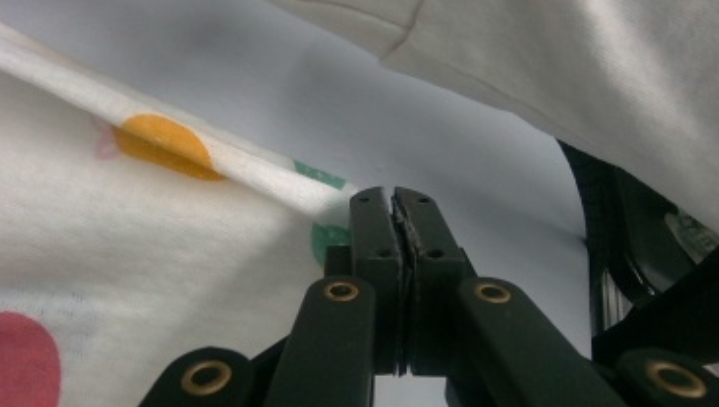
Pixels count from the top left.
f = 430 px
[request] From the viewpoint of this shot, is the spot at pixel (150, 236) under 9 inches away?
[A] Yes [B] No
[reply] A
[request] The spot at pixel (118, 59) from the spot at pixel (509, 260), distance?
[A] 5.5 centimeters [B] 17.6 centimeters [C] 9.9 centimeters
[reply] B
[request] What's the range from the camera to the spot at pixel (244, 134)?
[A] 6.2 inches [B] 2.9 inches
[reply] A
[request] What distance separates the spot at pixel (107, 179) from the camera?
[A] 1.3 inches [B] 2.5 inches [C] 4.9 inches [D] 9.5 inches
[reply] C
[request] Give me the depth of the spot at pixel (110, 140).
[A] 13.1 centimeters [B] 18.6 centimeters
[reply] A
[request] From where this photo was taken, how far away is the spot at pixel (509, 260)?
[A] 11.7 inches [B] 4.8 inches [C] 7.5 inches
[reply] C
